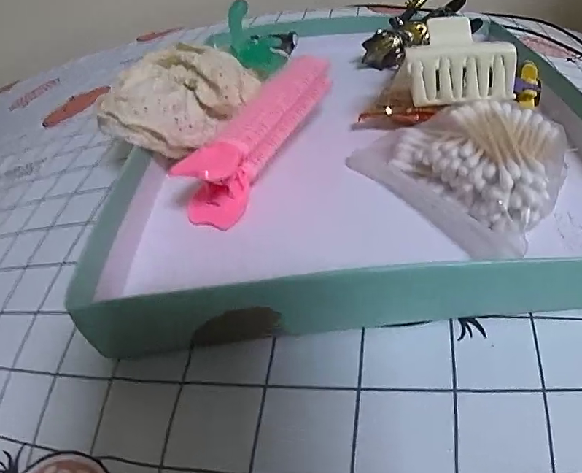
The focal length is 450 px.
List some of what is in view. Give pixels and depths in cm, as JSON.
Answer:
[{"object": "shallow teal tray", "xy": [392, 292], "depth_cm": 13.0}, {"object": "green clip", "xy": [250, 44], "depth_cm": 24.9}, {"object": "cream knitted cloth", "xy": [173, 98], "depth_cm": 20.7}, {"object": "pink clip", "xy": [261, 131], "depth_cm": 19.3}]

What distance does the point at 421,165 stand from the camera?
185 mm

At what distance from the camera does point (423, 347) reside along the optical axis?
135 mm

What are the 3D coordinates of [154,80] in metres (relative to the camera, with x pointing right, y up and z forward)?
(-0.071, 0.083, 0.216)

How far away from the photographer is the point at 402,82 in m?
0.228

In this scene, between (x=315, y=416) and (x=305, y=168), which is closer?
(x=315, y=416)

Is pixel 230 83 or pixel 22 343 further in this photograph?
pixel 230 83

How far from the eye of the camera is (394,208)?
185 millimetres

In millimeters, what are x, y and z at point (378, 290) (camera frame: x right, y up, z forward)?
(26, -16, 129)

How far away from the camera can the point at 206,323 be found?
0.450ft

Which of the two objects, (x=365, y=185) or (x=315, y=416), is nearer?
(x=315, y=416)

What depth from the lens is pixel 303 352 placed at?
0.141 metres

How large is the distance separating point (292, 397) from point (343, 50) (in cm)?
30.2

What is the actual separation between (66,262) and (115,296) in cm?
5.7

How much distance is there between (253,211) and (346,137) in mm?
70

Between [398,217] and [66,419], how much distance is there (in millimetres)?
148

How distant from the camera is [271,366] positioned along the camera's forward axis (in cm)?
13.9

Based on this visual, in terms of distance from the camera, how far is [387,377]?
5.07 inches
